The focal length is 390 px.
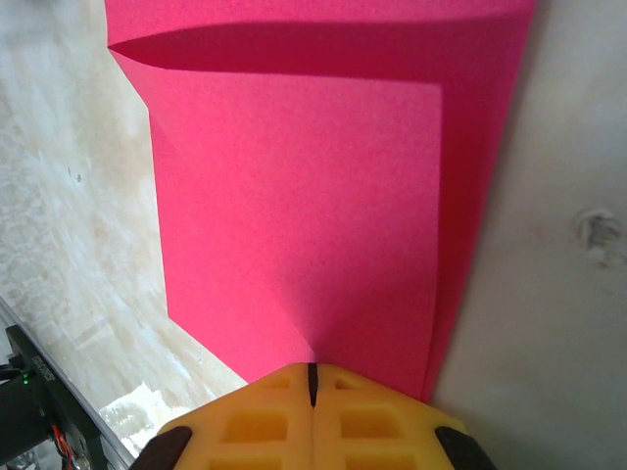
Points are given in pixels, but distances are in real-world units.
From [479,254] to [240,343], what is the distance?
0.246ft

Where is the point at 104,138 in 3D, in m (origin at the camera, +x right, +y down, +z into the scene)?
(-0.074, -0.036, 0.135)

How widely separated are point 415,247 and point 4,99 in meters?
0.236

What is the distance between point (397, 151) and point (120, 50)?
88mm

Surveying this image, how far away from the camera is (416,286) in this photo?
6.6 centimetres

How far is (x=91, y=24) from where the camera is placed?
118mm

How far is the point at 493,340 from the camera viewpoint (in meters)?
0.062

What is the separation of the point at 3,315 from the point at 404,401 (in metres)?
0.520

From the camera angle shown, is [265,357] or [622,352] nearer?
[622,352]

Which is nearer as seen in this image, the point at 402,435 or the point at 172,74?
the point at 402,435

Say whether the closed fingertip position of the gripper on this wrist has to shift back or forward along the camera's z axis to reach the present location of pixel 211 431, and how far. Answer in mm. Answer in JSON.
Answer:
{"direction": "back", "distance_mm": 31}

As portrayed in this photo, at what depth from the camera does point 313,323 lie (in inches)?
3.38

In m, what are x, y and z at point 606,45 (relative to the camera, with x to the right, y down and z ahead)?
(0.033, -0.022, 0.043)

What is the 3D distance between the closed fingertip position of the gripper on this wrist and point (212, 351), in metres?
0.047

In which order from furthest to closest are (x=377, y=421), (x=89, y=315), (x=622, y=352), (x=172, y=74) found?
1. (x=89, y=315)
2. (x=172, y=74)
3. (x=377, y=421)
4. (x=622, y=352)

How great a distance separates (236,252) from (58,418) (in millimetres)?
336

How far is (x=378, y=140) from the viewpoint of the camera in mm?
62

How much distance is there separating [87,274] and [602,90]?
21.1 cm

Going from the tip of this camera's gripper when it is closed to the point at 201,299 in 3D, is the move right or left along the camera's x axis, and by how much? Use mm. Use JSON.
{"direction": "left", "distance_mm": 36}

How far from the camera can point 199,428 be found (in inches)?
2.48

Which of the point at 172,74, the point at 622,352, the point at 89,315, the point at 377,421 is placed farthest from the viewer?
the point at 89,315

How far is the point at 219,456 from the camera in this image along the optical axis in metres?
0.057

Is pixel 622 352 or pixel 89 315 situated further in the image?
pixel 89 315

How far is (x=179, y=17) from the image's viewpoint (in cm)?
8.6

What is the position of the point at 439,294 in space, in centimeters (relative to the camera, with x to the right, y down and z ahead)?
(2.1, 0.9, 6.4)

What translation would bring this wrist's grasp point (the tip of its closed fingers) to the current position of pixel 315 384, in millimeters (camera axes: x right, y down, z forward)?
(0, -6, -15)

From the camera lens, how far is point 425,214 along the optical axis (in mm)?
61
